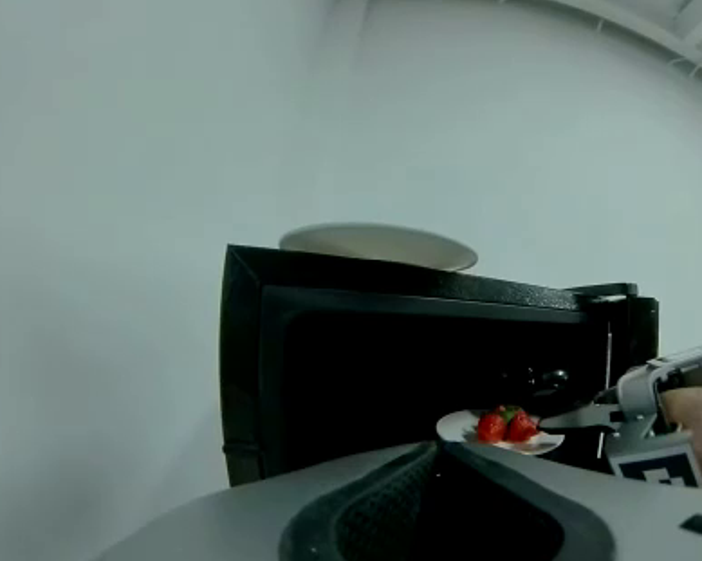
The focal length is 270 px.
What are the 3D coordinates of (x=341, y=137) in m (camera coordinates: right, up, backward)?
(-0.054, 0.533, -1.000)

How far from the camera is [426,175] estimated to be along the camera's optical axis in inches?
36.66

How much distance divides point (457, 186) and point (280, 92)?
674 mm

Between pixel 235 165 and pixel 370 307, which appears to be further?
pixel 235 165

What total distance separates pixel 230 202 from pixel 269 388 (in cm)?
64.5

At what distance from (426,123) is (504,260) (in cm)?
60.2

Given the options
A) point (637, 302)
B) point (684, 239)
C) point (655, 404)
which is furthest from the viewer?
point (684, 239)

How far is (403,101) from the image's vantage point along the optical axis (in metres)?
0.977

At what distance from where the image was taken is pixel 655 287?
2.226 ft

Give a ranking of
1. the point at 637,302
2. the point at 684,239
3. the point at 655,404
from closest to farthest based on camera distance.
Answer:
1. the point at 655,404
2. the point at 637,302
3. the point at 684,239

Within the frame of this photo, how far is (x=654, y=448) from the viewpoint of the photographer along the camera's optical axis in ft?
0.221

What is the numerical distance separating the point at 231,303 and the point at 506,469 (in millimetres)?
146

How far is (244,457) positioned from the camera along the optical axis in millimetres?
141

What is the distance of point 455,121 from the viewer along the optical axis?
92.8 centimetres

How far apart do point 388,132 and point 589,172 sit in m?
0.821

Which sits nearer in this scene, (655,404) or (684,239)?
(655,404)

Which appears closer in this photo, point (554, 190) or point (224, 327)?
point (224, 327)

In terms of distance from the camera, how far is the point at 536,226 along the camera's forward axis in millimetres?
830

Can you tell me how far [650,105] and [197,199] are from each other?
1904mm

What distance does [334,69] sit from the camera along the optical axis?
1020 mm

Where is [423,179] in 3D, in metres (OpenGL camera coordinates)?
(0.243, 0.368, -0.932)

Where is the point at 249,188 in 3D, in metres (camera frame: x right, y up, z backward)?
(-0.282, 0.250, -0.758)

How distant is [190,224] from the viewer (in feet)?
1.873
